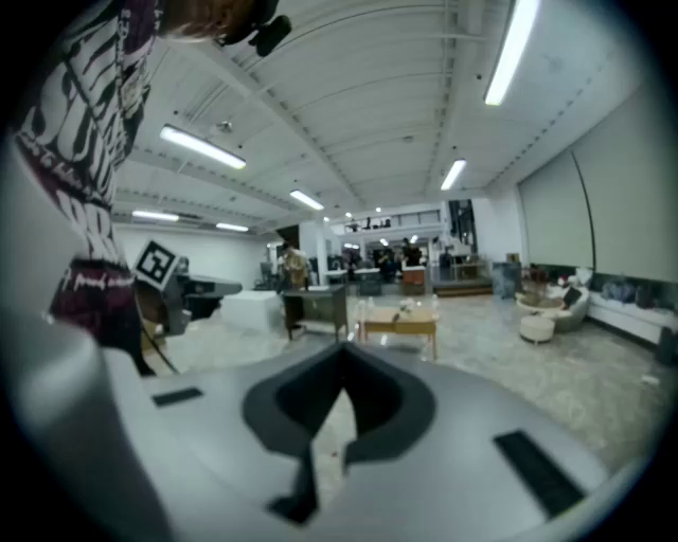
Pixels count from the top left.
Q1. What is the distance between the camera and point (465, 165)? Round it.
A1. 2.5 meters.

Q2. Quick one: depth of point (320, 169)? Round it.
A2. 2.8 meters.

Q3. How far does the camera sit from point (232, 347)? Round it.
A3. 1.9 meters.

